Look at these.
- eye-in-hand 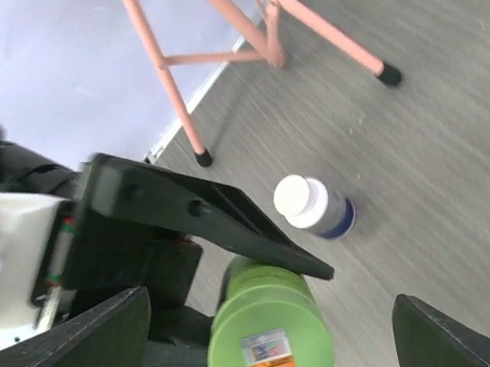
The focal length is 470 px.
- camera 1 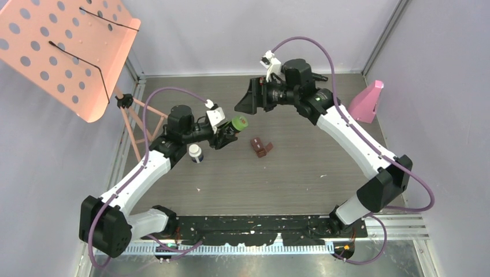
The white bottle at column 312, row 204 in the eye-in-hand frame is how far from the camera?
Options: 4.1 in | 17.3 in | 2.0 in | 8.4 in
17.3 in
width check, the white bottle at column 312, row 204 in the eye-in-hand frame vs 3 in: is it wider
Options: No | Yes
No
